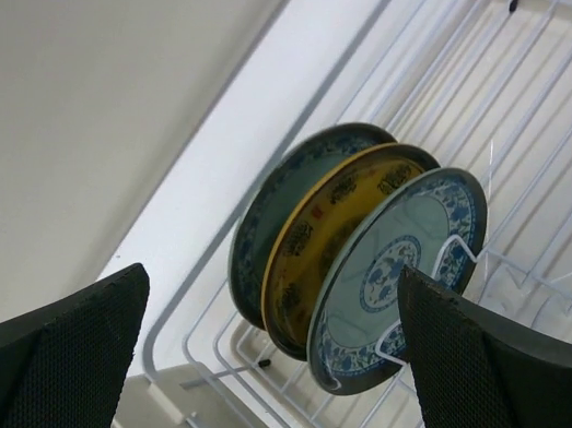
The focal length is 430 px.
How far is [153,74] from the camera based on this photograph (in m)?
0.42

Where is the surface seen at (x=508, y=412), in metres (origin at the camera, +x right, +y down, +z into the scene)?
(0.038, 0.034, 0.071)

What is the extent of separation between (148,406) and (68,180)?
254mm

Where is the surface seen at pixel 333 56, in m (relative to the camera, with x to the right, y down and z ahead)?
(0.048, -0.162, 0.445)

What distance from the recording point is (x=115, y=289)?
4.72 inches

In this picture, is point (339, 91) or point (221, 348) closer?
point (221, 348)

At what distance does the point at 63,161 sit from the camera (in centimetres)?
39.1

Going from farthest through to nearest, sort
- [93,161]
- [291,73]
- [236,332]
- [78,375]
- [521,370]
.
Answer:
[291,73] > [93,161] > [236,332] > [78,375] > [521,370]

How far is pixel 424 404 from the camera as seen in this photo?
0.12 metres

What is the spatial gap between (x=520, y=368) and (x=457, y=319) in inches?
1.03

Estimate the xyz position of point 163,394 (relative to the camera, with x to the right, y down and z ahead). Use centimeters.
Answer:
(-7.1, 10.5, 24.5)

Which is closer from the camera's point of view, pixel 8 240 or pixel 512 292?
pixel 512 292

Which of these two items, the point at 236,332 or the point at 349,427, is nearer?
the point at 349,427

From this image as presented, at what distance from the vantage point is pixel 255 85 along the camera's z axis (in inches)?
18.64

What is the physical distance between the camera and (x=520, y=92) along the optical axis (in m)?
0.34

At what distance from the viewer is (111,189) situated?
45.0 centimetres

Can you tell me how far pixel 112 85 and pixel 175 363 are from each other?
26.6 centimetres

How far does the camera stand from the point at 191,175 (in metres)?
0.47

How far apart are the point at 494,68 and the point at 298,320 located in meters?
0.27

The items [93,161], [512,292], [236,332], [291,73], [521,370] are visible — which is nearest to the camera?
[521,370]

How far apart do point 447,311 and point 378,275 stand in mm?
138

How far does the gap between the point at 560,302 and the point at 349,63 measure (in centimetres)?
28.5

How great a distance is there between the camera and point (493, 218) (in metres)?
0.33
